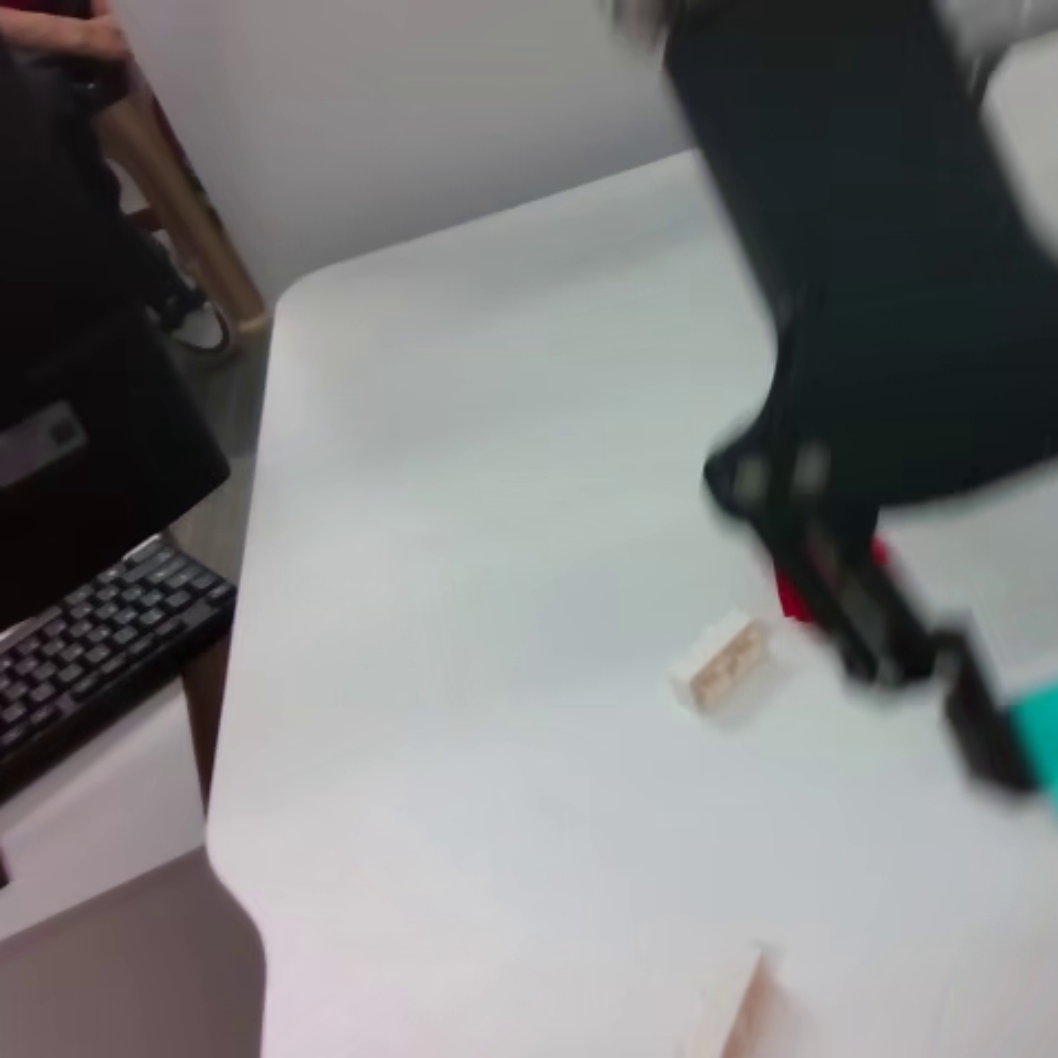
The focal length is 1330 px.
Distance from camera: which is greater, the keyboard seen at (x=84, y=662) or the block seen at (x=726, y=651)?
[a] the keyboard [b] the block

a

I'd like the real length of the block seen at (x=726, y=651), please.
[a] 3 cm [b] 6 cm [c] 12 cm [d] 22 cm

a

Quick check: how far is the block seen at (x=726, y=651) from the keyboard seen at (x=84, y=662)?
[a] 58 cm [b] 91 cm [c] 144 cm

a

